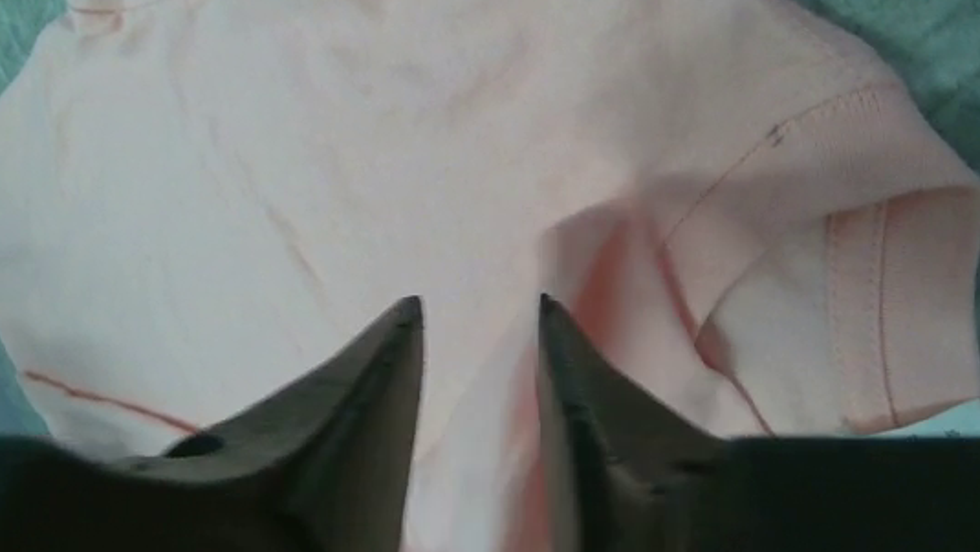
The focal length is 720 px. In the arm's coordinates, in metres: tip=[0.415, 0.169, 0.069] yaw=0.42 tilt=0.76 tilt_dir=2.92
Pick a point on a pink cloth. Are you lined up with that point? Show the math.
Pink cloth: pixel (389, 44)
Where the gripper would land if lowered straight down: (597, 233)
Gap right in the picture ≈ -0.073 m
Gap up in the picture ≈ 0.038 m
Picture right, in the arm's axes = (cos(yaw), sin(yaw)) = (cos(0.42), sin(0.42)) = (0.913, 0.408)
Picture up, in the arm's axes = (-sin(yaw), cos(yaw)) = (-0.408, 0.913)
Move = gap right · picture right + gap up · picture up = -0.073 · (0.913, 0.408) + 0.038 · (-0.408, 0.913) = (-0.082, 0.005) m
Target = tip + move = (0.415, 0.169) + (-0.082, 0.005) = (0.333, 0.174) m
Distance to move = √((-0.082)² + 0.005²) = 0.082 m
Lined up (within 0.02 m)? 0.082 ≥ 0.02, so no
